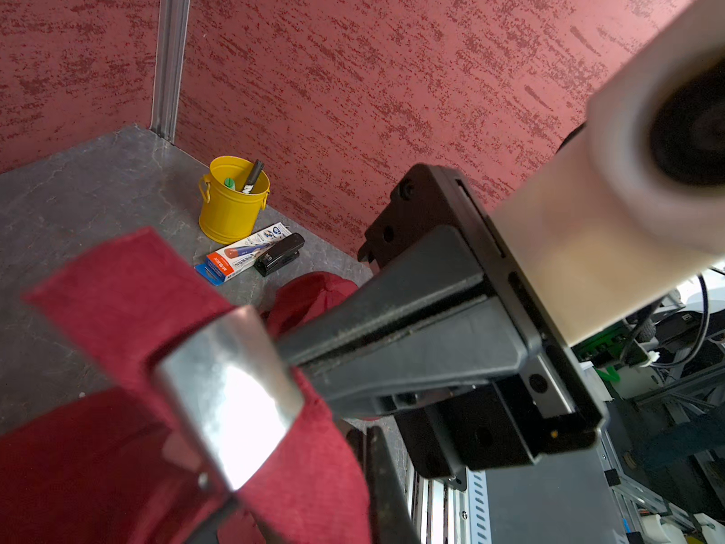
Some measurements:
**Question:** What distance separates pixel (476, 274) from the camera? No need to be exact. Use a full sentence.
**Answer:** In this image, the depth of pixel (476, 274) is roughly 9 centimetres.

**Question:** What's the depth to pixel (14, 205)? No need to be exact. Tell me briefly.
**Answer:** The range from the camera to pixel (14, 205) is 42 centimetres.

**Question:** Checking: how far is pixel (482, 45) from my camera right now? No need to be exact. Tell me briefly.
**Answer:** Pixel (482, 45) is at a depth of 50 centimetres.

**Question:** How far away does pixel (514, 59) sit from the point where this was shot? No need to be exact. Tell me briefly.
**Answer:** The distance from the camera to pixel (514, 59) is 50 centimetres.

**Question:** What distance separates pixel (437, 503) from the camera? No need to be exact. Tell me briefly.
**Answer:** The distance between the lens and pixel (437, 503) is 47 centimetres.

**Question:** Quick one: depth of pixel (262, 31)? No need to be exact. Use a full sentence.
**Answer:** The distance between the camera and pixel (262, 31) comes out to 55 centimetres.

